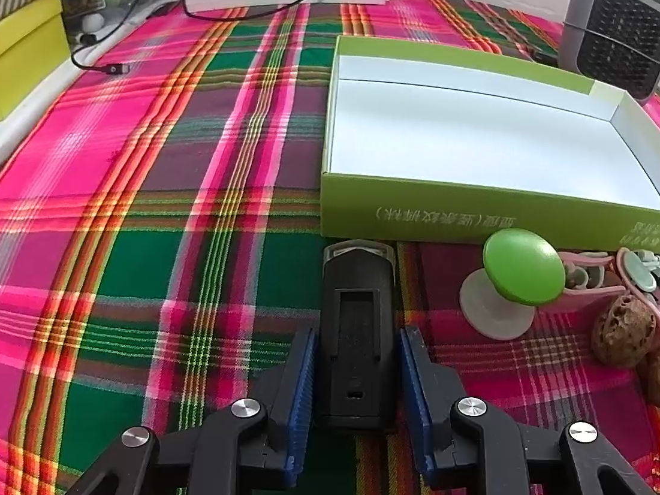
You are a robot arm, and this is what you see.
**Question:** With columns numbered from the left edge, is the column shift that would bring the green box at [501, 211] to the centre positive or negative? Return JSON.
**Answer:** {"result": "negative"}

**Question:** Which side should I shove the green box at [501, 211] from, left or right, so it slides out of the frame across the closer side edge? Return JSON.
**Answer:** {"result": "left"}

